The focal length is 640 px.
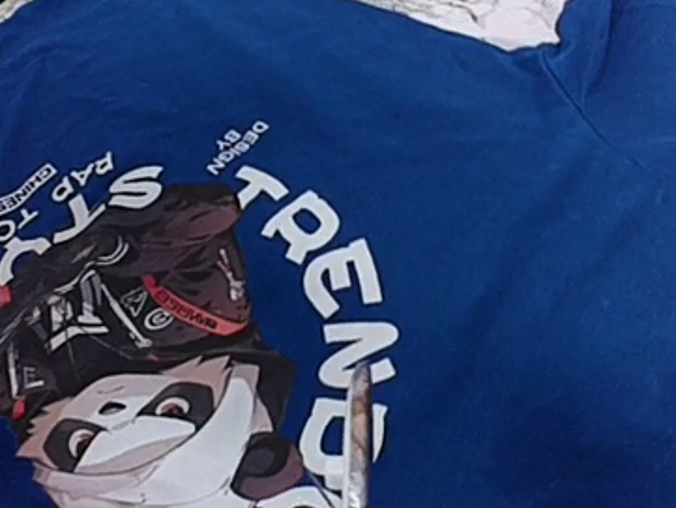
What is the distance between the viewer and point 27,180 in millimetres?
312

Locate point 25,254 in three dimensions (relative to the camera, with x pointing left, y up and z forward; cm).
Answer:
(14.7, -0.2, 27.7)

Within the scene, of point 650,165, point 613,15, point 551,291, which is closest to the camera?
point 551,291

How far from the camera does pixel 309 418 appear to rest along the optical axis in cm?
20.1

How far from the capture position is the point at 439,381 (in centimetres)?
20.3

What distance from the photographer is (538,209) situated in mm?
236

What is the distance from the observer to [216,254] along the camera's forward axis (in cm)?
25.5

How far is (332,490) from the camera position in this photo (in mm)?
182

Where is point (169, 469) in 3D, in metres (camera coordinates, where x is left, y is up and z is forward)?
(0.054, -0.069, 0.192)

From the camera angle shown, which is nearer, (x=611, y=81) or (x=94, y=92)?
(x=611, y=81)

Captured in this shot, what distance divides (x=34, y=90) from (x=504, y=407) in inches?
13.27

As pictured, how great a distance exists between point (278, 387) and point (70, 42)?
310 mm

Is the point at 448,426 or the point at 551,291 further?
the point at 551,291

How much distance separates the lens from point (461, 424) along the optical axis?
19.3 centimetres

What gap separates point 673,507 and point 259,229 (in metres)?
0.184

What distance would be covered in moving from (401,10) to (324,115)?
0.097 meters

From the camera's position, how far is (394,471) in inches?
7.40

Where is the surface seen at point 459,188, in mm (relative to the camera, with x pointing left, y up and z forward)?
(-49, 26, 251)

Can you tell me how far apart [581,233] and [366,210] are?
84 mm

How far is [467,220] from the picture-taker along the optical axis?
9.47 inches

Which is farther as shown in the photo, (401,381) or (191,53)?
(191,53)

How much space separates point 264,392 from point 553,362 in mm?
96

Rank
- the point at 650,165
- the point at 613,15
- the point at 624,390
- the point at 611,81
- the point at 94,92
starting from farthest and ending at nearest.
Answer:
the point at 94,92, the point at 613,15, the point at 611,81, the point at 650,165, the point at 624,390
